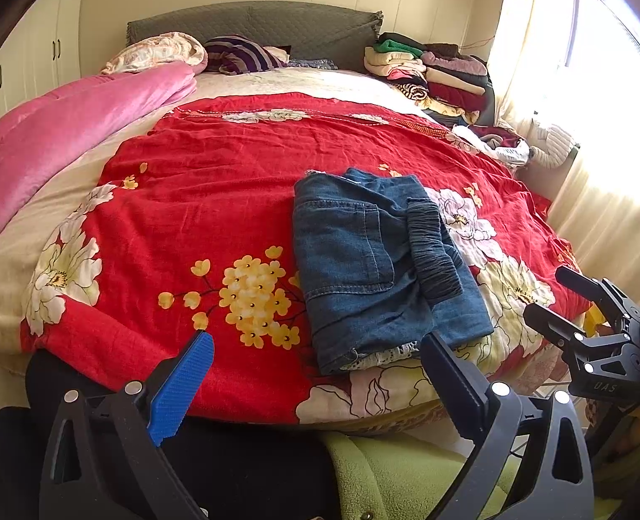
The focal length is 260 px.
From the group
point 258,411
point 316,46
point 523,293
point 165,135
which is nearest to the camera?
point 258,411

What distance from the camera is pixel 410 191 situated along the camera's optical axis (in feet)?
1.038

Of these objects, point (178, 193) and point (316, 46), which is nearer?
point (178, 193)

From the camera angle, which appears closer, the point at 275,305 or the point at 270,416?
the point at 270,416

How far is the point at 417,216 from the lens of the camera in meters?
0.231

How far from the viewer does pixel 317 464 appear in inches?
6.00

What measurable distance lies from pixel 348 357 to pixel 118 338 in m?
0.190

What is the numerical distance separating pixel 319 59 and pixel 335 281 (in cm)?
213.3

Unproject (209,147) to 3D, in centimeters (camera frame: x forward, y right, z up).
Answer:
(36.6, -18.1, 18.6)

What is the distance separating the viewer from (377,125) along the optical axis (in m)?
0.553

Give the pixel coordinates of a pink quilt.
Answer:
[68, 126]

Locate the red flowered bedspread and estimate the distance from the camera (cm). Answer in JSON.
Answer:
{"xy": [218, 188], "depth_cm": 30.5}

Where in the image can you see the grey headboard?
(256, 24)

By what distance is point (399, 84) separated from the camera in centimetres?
138.9

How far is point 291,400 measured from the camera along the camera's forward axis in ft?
0.579

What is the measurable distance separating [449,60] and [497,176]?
5.300 ft

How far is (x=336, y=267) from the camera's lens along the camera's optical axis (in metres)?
0.209

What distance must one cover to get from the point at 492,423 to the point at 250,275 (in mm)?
215

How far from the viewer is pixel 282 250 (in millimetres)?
251

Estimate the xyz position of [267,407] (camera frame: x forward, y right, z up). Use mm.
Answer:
(168, -40, -111)
